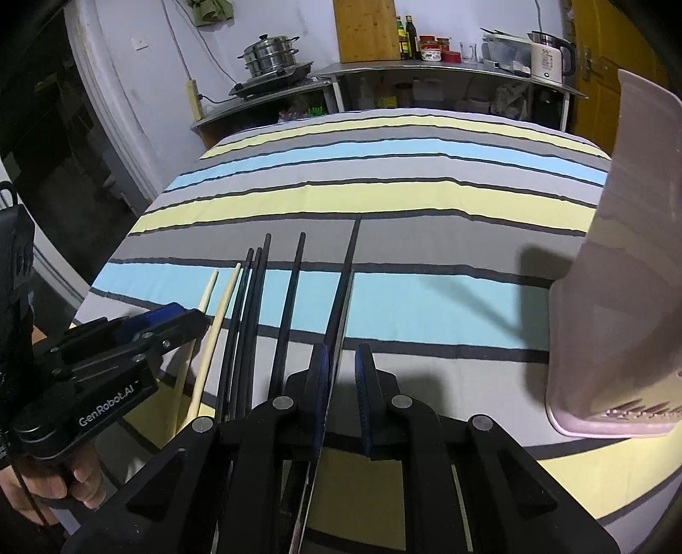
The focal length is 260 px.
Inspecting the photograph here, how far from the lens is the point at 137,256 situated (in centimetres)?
25.2

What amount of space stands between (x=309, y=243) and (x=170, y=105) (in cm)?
128.1

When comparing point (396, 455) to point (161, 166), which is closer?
point (396, 455)

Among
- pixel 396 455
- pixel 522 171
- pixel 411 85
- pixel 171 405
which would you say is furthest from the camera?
pixel 411 85

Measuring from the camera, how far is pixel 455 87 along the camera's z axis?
0.957 metres

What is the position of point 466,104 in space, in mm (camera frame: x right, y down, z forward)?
(650, -924, 982)

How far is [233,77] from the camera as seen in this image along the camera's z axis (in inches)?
44.06

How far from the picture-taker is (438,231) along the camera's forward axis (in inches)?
6.72

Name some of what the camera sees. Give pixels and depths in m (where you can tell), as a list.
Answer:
- pale chopsticks [221, 306]: 0.173 m
- pink utensil holder [609, 277]

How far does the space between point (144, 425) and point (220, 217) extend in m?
0.208

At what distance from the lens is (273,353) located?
14.3 centimetres

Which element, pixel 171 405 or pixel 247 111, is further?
pixel 247 111

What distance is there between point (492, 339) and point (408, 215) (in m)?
0.109

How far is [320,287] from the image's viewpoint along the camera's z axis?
0.164 m

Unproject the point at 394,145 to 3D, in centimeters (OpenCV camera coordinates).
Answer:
(6.3, -16.0, 26.5)

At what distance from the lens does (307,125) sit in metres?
0.384

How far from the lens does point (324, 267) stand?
0.173m

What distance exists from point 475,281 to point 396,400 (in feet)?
0.321
